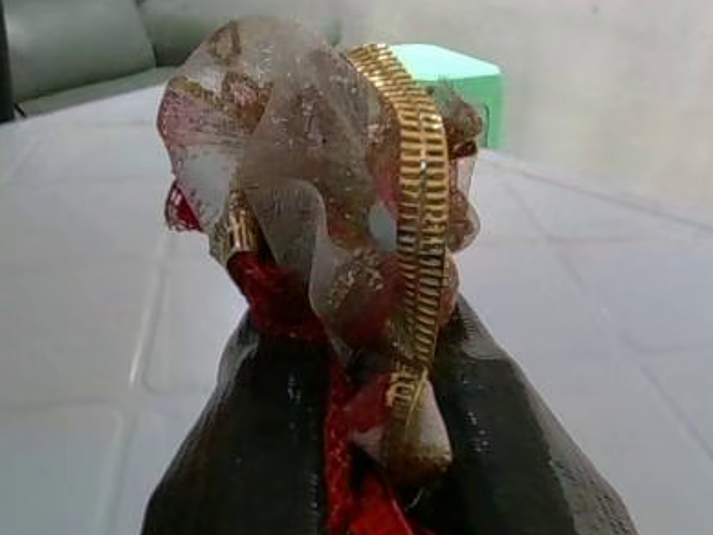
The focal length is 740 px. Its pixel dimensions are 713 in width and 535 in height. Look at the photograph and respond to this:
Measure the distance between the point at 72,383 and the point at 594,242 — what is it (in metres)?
0.310

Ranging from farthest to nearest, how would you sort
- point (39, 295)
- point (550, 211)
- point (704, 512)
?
1. point (550, 211)
2. point (39, 295)
3. point (704, 512)

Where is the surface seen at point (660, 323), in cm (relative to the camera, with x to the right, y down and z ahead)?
(14.6, 2.7, 37.6)

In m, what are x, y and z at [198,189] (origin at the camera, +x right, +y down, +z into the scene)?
(-0.019, -0.009, 0.086)

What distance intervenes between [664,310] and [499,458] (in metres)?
0.355

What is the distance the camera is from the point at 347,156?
0.073 metres

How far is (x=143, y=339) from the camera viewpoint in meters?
0.304

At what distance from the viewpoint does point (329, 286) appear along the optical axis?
0.228 ft

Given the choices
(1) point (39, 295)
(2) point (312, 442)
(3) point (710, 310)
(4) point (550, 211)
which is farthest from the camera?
(4) point (550, 211)

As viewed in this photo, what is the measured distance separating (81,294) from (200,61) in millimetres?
264

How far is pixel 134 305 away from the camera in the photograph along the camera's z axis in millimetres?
328

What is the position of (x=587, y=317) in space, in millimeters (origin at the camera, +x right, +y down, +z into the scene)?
(111, 25, 373)

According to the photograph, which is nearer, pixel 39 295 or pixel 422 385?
pixel 422 385

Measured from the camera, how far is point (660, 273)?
42.4 centimetres

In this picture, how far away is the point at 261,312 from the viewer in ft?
0.244

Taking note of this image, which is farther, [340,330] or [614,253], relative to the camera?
[614,253]

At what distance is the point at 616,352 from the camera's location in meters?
0.347

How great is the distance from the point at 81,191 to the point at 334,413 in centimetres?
41.6

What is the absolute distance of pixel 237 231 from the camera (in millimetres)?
78

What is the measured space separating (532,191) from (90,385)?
337 millimetres

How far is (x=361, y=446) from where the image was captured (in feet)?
0.209

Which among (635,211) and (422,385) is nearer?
(422,385)

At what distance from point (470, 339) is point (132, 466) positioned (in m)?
0.199
